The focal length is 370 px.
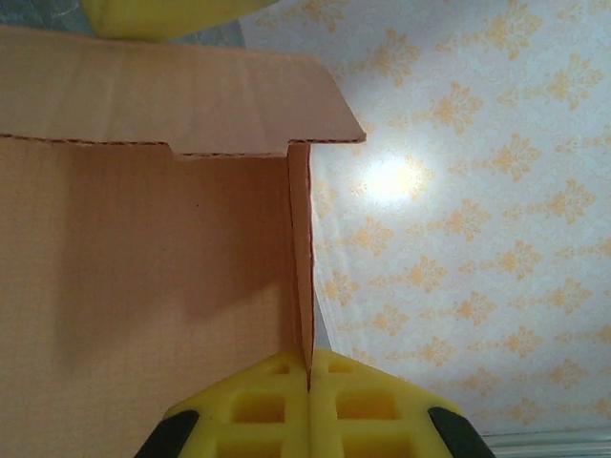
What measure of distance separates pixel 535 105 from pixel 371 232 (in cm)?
24.1

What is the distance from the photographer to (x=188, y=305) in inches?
4.79

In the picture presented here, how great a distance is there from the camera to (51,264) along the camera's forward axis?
4.69 inches

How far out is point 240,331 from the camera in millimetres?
119

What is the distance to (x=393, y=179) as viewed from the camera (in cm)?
47.2

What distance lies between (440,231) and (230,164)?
1.373ft

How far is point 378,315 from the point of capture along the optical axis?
0.56 meters

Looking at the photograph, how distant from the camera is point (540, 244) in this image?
0.49 meters

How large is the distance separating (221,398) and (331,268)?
0.47 meters

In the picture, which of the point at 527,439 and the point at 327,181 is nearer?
the point at 327,181

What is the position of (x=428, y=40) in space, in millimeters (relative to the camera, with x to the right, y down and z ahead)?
(130, -203, 405)

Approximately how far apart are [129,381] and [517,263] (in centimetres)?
51.4

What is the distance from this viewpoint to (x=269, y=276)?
4.84 inches

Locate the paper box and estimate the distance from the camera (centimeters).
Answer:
(144, 277), 12.3 centimeters

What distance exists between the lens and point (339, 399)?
0.07 m

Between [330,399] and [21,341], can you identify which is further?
[21,341]

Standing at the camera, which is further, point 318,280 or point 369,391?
point 318,280

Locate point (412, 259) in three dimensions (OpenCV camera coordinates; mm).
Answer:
(143, 46, 515)
